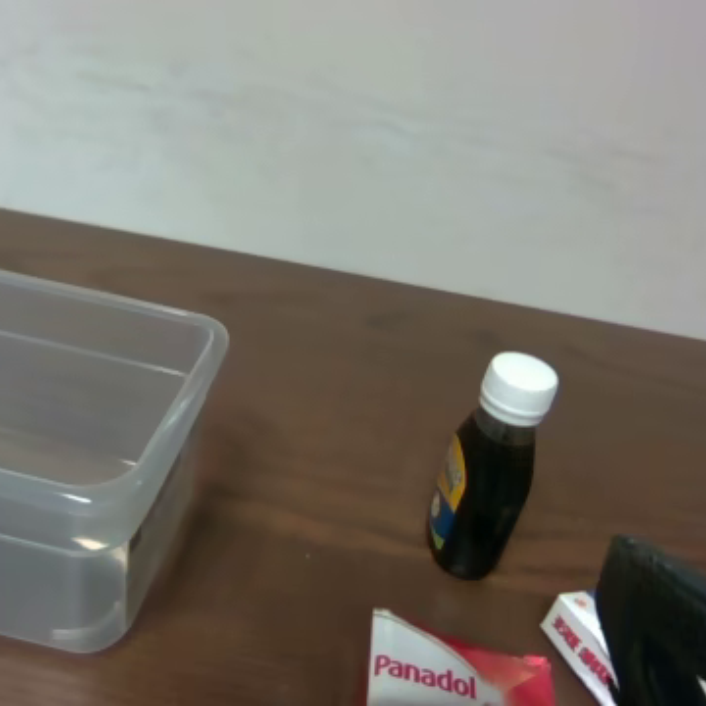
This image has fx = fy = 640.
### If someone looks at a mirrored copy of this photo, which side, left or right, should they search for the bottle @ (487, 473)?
left

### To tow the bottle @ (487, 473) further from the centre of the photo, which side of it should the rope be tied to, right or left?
right

